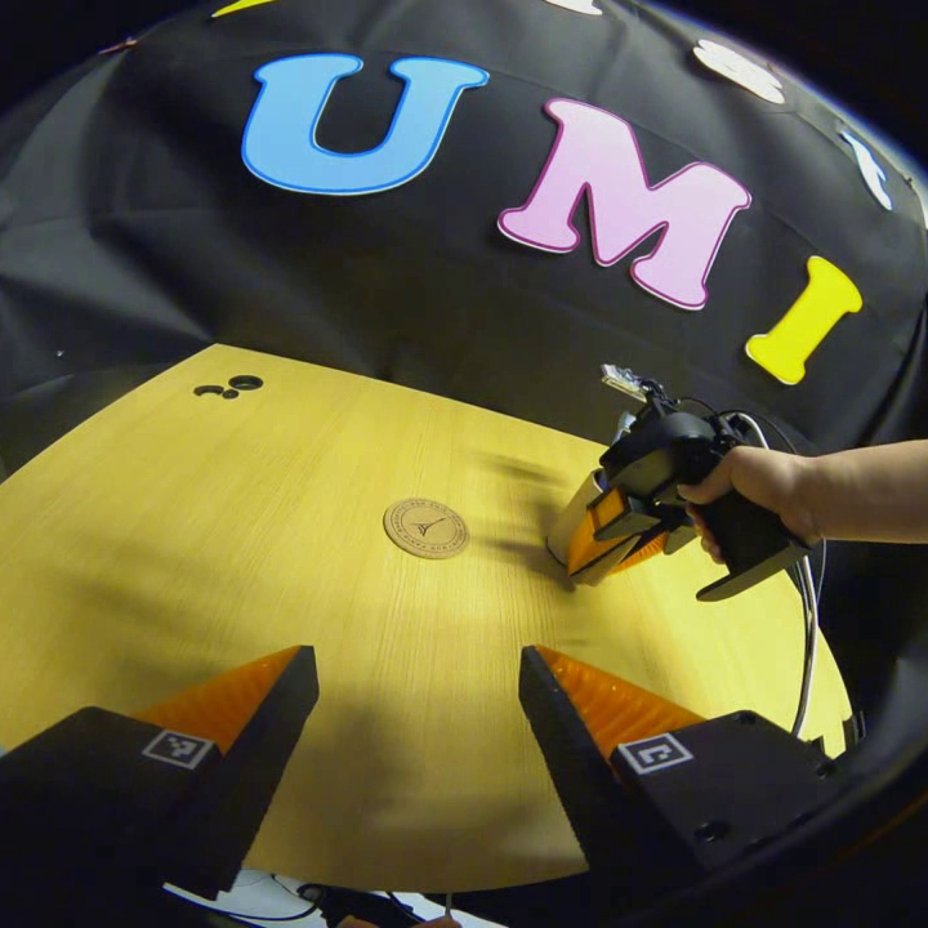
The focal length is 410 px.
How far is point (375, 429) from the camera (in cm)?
55.7
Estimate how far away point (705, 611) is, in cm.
40.7
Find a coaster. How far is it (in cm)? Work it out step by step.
Position in the image: (427, 527)
Edge pixels: (385, 515), (467, 542)
Size in the image = √((467 − 385)² + (542 − 515)²) = 86 px
Actual size ≈ 9.0 cm
Distance = focal length × actual size ÷ size in the image = 410 × 9.0 ÷ 86 = 42.9 cm
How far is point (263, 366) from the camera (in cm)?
63.7
